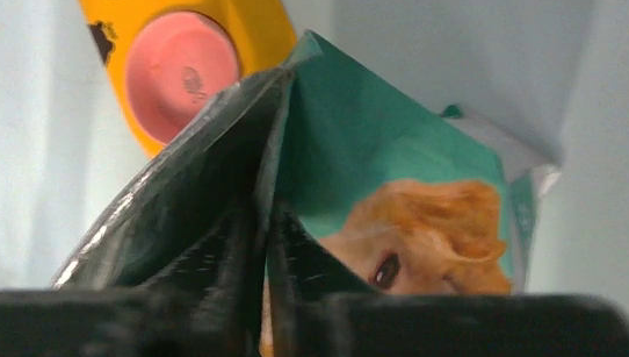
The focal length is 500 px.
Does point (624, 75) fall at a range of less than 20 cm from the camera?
no
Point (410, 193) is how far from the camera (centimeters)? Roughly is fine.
18 cm
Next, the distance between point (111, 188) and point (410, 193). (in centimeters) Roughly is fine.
46 cm
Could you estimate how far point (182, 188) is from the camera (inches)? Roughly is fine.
5 in
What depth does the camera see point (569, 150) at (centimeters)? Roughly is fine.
40 cm
